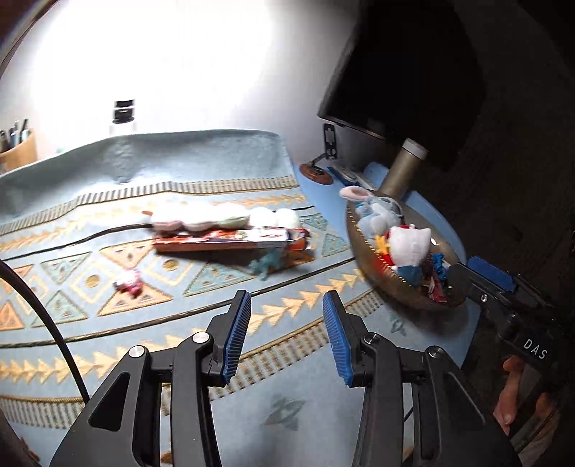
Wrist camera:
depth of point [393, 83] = 34.7 centimetres
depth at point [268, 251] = 27.6 centimetres
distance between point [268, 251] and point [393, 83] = 44.0 centimetres
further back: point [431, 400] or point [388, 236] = point [388, 236]
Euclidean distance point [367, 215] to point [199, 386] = 32.1 centimetres
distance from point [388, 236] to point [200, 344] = 27.4 centimetres
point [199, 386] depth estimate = 5.2 centimetres
